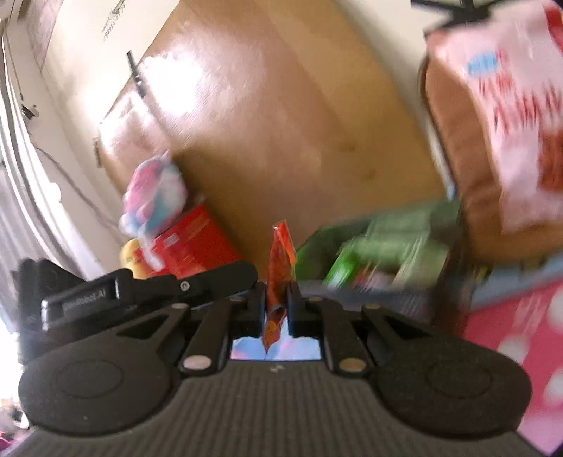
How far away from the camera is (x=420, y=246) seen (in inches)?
7.95

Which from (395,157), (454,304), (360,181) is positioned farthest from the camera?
(360,181)

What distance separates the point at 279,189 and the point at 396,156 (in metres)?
0.196

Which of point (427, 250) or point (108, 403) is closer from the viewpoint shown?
point (108, 403)

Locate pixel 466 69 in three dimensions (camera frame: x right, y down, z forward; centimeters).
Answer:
(18.5, -15.2, 16.7)

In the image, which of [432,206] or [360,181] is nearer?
[432,206]

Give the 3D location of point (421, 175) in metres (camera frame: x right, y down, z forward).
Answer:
(0.206, -0.071, 0.323)

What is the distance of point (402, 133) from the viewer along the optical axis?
0.298m

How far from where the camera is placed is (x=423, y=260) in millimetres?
171

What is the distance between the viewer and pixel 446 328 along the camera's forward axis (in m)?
0.152

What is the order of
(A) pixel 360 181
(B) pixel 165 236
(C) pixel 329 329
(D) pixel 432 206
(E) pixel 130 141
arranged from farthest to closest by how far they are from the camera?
(E) pixel 130 141 > (B) pixel 165 236 > (A) pixel 360 181 > (D) pixel 432 206 > (C) pixel 329 329

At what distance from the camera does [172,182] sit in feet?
1.512

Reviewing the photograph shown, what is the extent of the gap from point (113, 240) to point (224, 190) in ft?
1.758

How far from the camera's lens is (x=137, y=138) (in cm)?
52.3

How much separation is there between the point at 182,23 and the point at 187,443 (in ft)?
1.650

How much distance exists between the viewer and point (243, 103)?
1.205 feet

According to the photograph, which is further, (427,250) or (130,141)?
(130,141)

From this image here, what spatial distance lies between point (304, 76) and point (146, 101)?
1.144 ft

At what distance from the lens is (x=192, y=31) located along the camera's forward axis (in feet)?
1.074

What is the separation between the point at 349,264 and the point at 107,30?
716 millimetres

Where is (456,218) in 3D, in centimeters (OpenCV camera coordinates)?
(15.8, -0.7, 19.0)

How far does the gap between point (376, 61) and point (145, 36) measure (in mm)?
438

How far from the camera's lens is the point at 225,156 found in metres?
0.444
